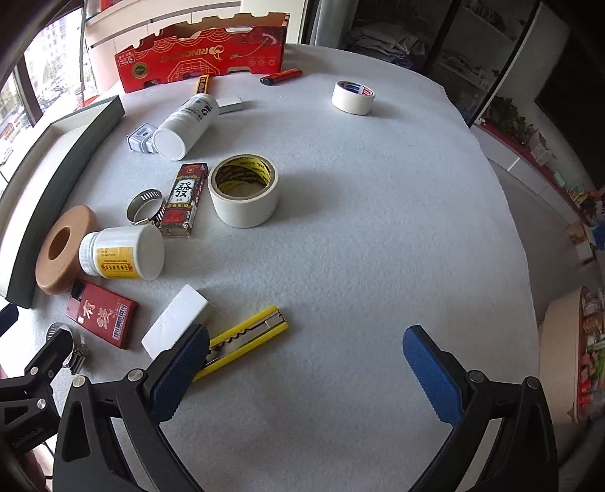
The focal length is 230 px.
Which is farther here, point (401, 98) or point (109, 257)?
point (401, 98)

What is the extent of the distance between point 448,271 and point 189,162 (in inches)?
9.79

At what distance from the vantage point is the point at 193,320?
118 millimetres

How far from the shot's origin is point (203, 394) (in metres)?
0.113

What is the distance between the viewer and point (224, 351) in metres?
0.121

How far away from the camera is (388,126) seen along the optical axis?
24.9cm

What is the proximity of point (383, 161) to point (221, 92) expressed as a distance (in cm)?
23.3

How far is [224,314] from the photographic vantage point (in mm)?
136

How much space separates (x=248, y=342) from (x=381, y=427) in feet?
0.338

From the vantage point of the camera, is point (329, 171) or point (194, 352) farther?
point (329, 171)

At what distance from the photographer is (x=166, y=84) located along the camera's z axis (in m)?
0.254

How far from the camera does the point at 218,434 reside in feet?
0.339

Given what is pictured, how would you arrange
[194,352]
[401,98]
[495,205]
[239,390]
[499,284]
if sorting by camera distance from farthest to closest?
[401,98] > [495,205] > [499,284] > [239,390] > [194,352]

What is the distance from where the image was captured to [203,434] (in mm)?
101

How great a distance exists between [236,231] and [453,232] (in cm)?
19.4

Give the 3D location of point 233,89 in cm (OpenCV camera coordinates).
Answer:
(-9.8, -23.3, 24.8)

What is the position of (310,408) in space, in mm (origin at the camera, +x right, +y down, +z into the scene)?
(3, 90, 119)
